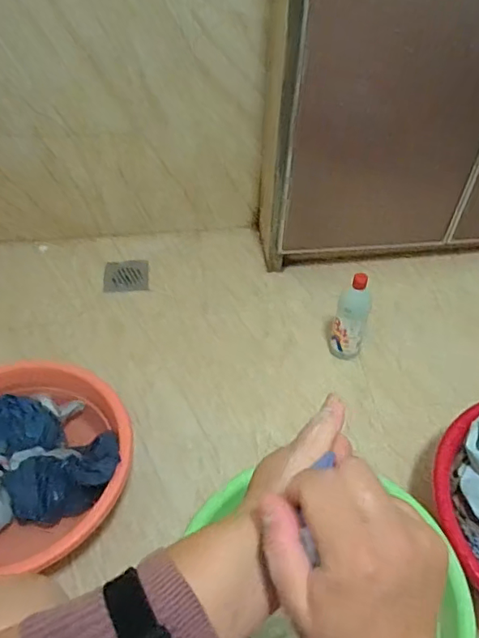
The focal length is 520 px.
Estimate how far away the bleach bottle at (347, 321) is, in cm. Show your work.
Edges: (361, 272), (339, 358)
True size ≈ 16.6 cm
Apparent size = sqrt((361 - 339)^2 + (358 - 272)^2) = 89 px
Distance from the camera = focal length * true size / apparent size = 520 * 16.6 / 89 = 97.0 cm
